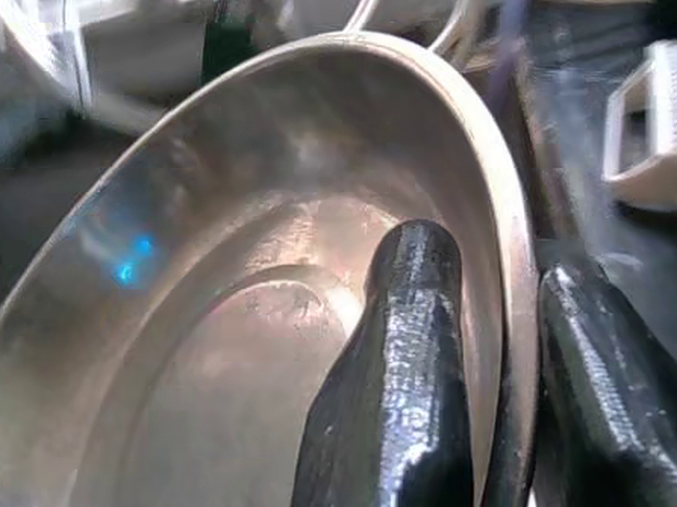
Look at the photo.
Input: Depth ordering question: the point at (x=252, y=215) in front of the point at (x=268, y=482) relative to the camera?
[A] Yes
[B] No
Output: B
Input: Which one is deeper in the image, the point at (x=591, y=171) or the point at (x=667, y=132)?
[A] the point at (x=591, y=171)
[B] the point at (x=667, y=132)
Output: A
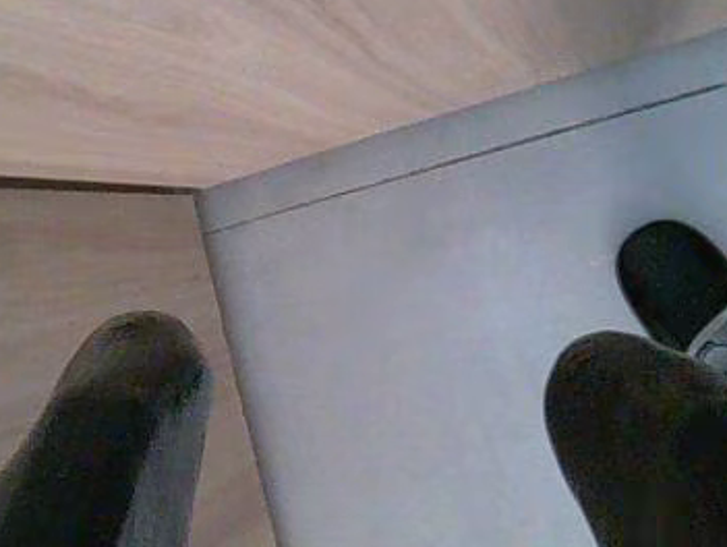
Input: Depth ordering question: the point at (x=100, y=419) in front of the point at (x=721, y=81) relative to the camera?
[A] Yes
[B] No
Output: A
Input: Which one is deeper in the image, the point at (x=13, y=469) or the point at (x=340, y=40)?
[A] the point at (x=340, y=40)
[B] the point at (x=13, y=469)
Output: A
